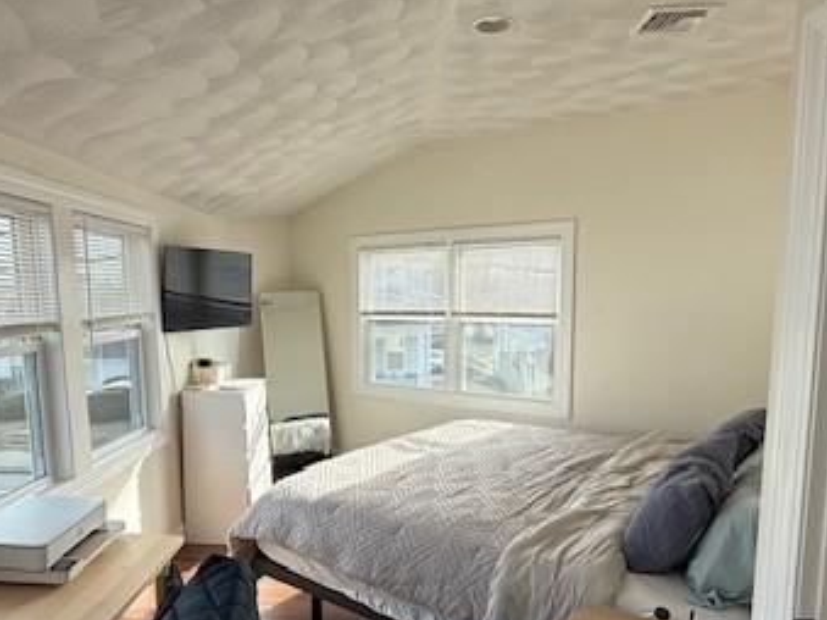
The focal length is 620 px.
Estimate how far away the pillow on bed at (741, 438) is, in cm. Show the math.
Endpoints: (738, 413), (738, 469)
Real size ≈ 22.9 cm
Size in pixels = 469 − 413 = 56 px
Distance = focal length × real size / size in pixels = 620 × 22.9 / 56 = 253.5 cm
